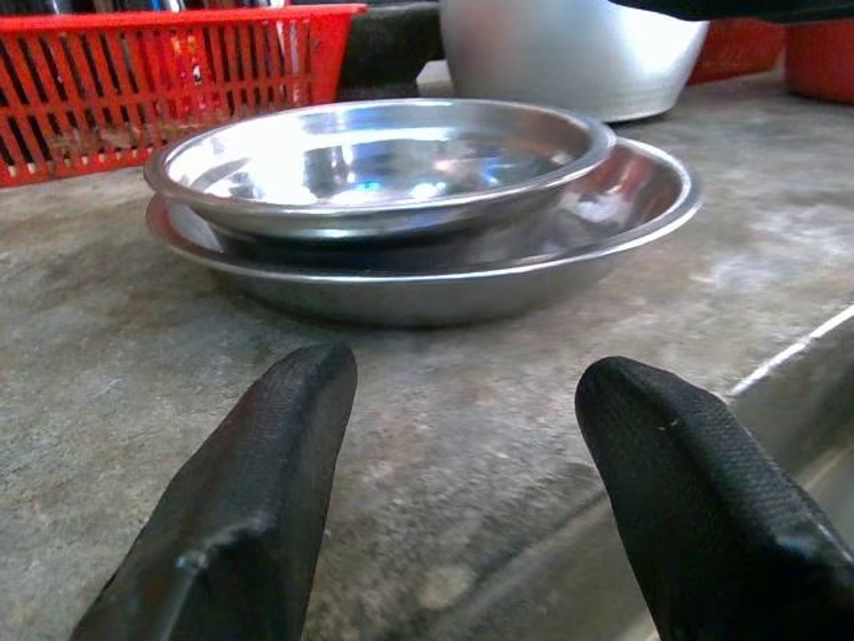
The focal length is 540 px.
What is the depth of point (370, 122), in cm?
22.4
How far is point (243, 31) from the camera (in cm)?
33.6
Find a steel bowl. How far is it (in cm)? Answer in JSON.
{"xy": [375, 170], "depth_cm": 22.8}
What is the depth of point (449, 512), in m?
0.102
